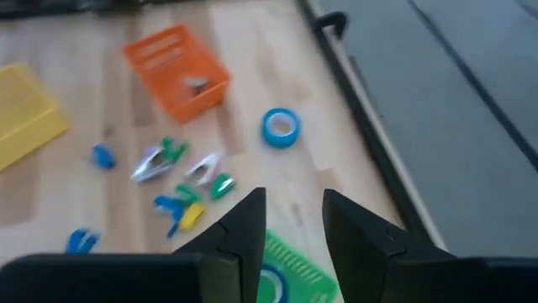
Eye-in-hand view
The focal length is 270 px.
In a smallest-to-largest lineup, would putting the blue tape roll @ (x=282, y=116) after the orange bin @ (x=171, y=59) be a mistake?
Yes
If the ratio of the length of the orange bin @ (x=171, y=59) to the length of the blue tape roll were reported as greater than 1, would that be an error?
No
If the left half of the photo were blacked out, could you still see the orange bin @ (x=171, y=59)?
No
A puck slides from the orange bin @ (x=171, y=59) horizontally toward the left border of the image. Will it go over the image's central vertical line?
No
